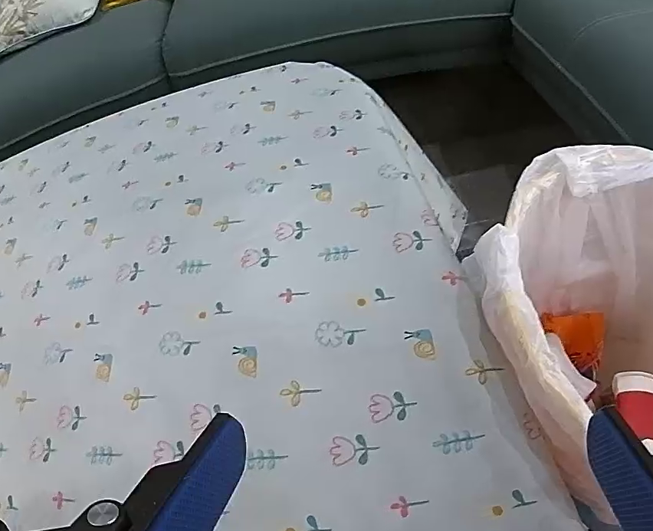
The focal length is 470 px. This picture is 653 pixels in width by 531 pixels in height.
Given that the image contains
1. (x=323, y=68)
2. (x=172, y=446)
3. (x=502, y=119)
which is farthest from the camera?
(x=502, y=119)

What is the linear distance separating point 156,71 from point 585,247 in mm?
773

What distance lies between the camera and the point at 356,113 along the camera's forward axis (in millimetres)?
391

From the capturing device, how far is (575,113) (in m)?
0.692

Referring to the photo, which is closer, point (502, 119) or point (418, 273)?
point (418, 273)

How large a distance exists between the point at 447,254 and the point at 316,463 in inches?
5.80

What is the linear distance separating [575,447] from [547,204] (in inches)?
6.51

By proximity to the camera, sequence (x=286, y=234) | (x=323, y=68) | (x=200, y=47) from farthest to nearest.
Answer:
(x=200, y=47), (x=323, y=68), (x=286, y=234)

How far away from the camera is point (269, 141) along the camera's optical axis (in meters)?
0.382

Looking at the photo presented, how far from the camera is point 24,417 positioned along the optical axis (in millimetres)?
255

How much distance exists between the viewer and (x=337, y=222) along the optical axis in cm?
31.4

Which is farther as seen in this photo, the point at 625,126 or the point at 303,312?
the point at 625,126

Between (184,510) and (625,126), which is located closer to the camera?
(184,510)

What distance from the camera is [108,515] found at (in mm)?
74

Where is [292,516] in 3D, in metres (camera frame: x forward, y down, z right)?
(0.203, 0.118, -0.020)

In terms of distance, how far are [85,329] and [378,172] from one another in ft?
0.769

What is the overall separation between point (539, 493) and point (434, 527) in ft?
0.173

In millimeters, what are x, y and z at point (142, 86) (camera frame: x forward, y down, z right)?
(792, -329, -353)

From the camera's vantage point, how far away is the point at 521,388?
223mm

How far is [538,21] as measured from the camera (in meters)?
0.721

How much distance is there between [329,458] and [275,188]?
20.0 cm

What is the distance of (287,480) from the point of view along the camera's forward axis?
215 mm

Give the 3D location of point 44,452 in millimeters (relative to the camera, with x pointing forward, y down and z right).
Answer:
(239, 110, -180)
